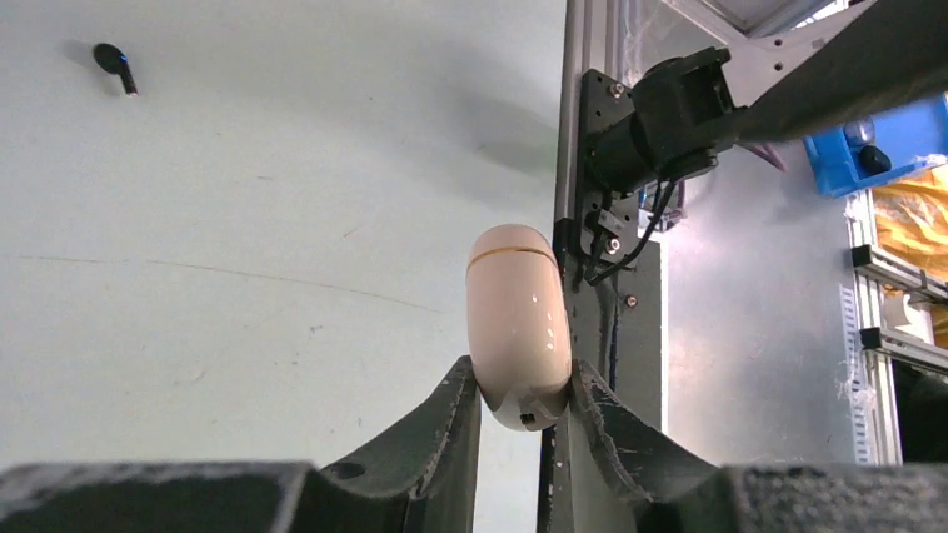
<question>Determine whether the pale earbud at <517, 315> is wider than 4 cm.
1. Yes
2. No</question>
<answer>2</answer>
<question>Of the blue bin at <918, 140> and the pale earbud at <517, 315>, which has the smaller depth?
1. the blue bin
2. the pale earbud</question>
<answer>2</answer>
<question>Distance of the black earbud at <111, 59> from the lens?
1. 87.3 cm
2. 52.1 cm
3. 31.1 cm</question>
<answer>3</answer>
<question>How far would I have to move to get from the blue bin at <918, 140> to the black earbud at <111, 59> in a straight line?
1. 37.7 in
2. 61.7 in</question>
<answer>1</answer>
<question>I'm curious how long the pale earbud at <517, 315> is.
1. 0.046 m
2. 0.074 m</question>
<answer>1</answer>
